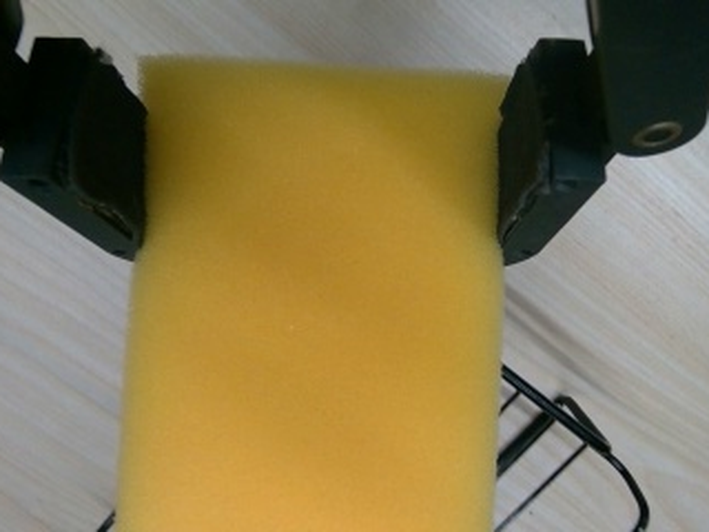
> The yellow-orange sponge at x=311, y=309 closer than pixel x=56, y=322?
yes
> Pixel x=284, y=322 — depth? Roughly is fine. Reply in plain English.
Pixel x=284, y=322 sits about 9 cm away.
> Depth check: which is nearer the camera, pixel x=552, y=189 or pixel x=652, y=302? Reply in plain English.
The nearer one is pixel x=552, y=189.
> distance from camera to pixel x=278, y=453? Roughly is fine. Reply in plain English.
Its depth is about 9 cm.
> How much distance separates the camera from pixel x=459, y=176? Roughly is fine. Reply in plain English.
Around 9 cm.
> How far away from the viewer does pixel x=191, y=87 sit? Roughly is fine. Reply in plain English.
Looks like 9 cm.
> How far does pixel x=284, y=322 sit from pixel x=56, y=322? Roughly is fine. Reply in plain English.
Somewhere around 17 cm.
